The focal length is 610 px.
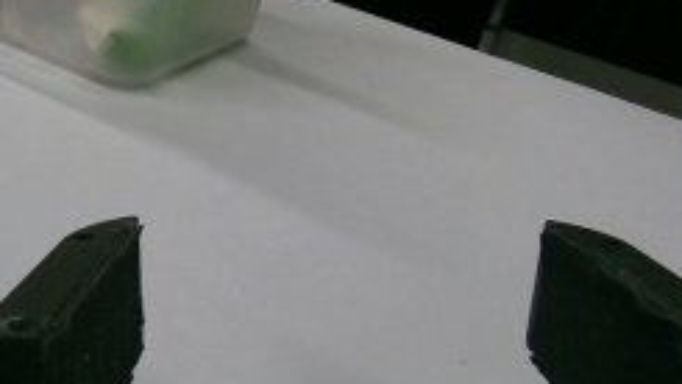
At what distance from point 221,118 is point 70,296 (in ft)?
0.750

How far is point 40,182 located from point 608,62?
166.6 cm

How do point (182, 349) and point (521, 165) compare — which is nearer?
point (182, 349)

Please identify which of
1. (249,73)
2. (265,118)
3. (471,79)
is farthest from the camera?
(471,79)

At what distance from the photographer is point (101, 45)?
281 mm

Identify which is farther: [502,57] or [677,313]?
[502,57]

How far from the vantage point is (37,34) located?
0.293 m

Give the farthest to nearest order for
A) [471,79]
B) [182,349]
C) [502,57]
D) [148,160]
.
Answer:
1. [502,57]
2. [471,79]
3. [148,160]
4. [182,349]

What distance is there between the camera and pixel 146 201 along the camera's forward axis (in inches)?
8.83

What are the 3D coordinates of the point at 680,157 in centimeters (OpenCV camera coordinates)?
(19.5, -2.0, 37.2)

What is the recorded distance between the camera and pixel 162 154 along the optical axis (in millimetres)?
254

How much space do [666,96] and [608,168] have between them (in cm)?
143.7

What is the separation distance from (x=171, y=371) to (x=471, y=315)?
105mm

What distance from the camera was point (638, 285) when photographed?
80 mm

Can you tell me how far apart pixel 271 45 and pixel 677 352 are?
0.344 meters

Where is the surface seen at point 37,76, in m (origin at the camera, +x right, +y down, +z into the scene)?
(-0.150, -0.057, 0.286)

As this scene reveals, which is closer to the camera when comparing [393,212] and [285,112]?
[393,212]

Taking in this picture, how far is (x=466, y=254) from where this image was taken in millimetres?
242

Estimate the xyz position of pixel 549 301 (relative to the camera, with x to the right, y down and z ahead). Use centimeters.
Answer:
(3.2, 1.7, 9.6)

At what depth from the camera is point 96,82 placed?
11.63 inches

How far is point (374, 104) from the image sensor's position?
34.5 cm

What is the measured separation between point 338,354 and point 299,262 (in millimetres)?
42

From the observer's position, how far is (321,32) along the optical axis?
0.426 metres
